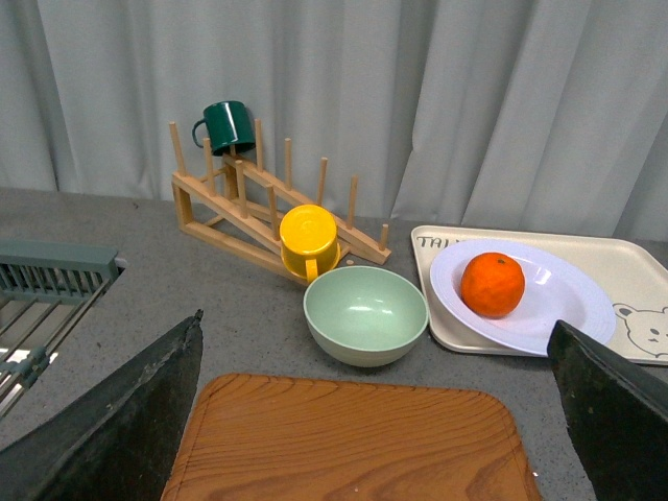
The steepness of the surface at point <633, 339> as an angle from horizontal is 2 deg.
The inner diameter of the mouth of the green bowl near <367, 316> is 13.1 cm.
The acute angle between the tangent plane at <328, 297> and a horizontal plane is 60 deg.
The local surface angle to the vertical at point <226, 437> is 89 deg.
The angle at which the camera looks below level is 33 deg.
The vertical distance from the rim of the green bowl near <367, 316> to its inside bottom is 5.1 cm.
